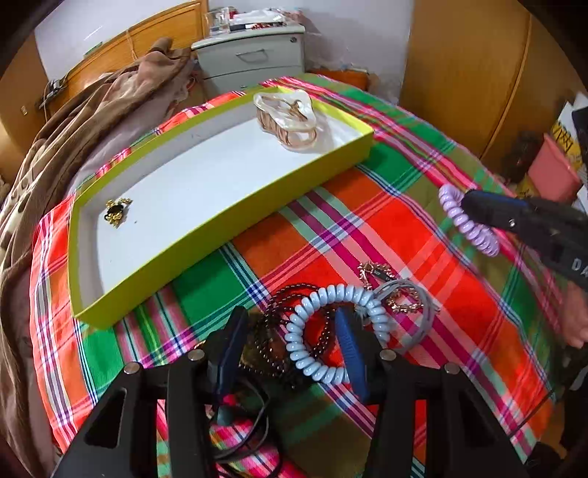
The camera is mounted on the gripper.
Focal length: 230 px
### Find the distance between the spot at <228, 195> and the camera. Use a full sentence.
The spot at <228, 195> is at a depth of 17.4 cm.

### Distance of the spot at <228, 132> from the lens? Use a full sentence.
The spot at <228, 132> has a depth from the camera of 22.3 cm.

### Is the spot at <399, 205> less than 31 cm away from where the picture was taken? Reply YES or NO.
YES

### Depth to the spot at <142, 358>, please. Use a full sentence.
The range from the camera to the spot at <142, 358> is 11.5 cm.

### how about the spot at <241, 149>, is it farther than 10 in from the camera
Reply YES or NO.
NO

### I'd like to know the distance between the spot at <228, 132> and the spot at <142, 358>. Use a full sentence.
The vector from the spot at <228, 132> to the spot at <142, 358> has a length of 23.4 cm.

